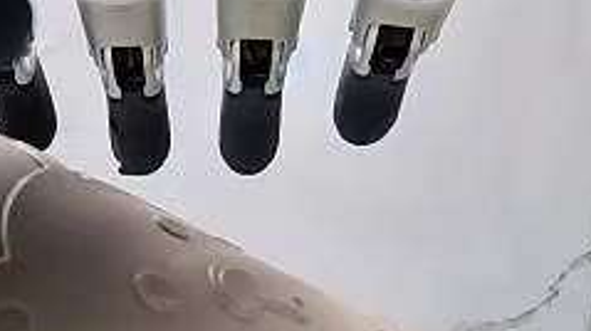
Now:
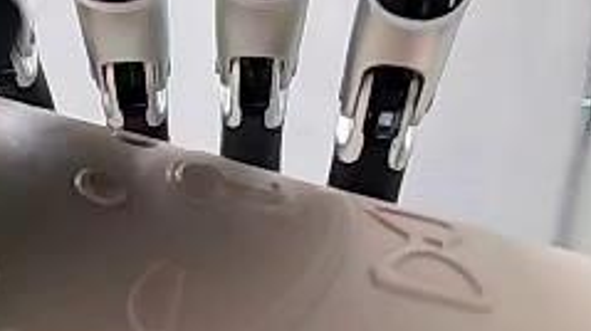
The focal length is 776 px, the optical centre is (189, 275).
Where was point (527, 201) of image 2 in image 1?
[567, 205]
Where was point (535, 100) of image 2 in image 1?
[573, 104]
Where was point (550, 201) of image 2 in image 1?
[590, 205]
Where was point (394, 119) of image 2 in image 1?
moved
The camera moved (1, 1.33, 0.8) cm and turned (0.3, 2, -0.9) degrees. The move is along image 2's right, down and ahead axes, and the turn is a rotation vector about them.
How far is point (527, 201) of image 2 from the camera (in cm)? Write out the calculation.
Match in image 1: (567, 205)
Lens distortion: small
Corrected for the turn = (567, 205) rotated by (-0.3, -2, 0.9) degrees = (535, 216)
Parallax in y = 216 - 201 = 15 px
Pixels from centre = 216 - 275 = -59 px
Depth = (focal length * move down - pixels from centre * move ahead) / parallax = (776 * 1.33 - (-59) * 0.8) / 15 = (1032.08 - (-47.2)) / 15 = 1079.28 / 15 = 72.0 cm
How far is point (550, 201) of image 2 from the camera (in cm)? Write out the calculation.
Match in image 1: (590, 205)
Lens distortion: small
Corrected for the turn = (590, 205) rotated by (-0.3, -2, 0.9) degrees = (557, 216)
Parallax in y = 216 - 201 = 15 px
Pixels from centre = 216 - 275 = -59 px
Depth = (focal length * move down - pixels from centre * move ahead) / parallax = (776 * 1.33 - (-59) * 0.8) / 15 = (1032.08 - (-47.2)) / 15 = 1079.28 / 15 = 72.0 cm
